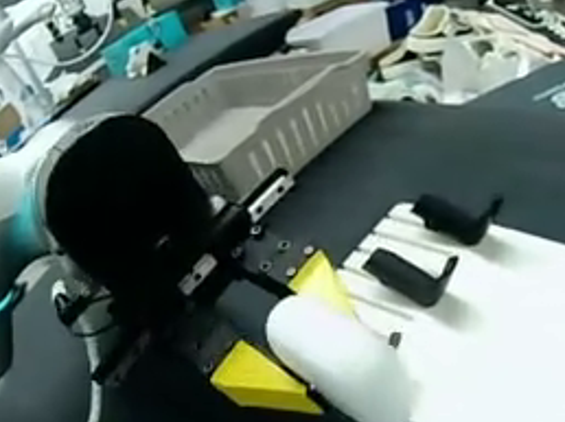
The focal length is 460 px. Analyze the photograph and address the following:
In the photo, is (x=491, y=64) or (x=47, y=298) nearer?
(x=47, y=298)

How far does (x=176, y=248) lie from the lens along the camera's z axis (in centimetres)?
22.0

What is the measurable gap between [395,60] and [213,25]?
2.560 m

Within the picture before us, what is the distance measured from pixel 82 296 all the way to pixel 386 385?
0.638 feet

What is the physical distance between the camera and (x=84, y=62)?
10.647ft

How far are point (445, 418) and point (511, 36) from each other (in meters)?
1.069

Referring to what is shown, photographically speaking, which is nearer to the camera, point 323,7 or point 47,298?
point 47,298

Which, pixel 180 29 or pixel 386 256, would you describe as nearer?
pixel 386 256

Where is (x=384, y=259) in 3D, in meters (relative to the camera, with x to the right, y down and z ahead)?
(0.066, 0.031, 0.293)

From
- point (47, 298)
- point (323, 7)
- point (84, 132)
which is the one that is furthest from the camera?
point (323, 7)

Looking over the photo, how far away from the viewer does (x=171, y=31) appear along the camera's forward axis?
6.492 feet

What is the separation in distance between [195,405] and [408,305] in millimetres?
170

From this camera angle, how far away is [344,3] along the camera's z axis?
2.655 m

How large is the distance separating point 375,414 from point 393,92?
0.933 meters

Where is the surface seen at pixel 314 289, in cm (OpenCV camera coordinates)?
(1.2, 2.9, 16.8)

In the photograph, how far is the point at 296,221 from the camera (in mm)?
434

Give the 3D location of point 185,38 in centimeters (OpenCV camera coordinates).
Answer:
(-48.5, -81.3, 202.9)

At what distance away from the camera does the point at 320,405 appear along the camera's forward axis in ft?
0.465

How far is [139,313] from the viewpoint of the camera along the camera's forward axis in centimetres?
20.5

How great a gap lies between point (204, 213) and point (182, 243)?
0.060 feet

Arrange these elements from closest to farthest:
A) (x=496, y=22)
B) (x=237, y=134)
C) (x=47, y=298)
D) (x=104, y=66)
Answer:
(x=47, y=298), (x=237, y=134), (x=496, y=22), (x=104, y=66)

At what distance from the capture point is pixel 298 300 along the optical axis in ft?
0.488

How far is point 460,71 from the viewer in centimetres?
93.0
